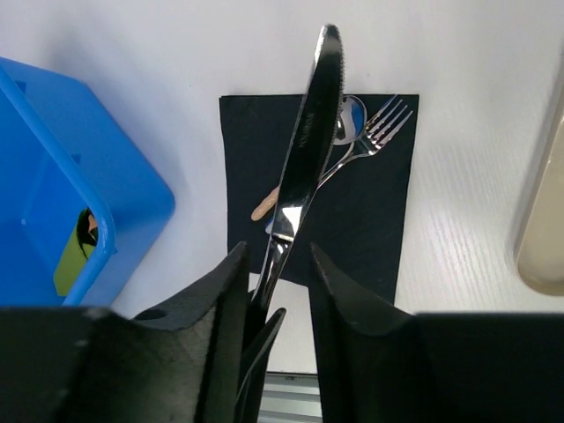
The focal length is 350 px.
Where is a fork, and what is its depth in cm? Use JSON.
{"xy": [381, 129], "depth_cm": 30.1}
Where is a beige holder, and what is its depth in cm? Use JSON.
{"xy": [541, 248], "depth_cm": 26.5}
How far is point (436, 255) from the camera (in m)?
0.305
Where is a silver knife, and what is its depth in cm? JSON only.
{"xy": [315, 123], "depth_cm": 13.6}
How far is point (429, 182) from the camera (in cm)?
29.5
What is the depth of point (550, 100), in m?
0.245
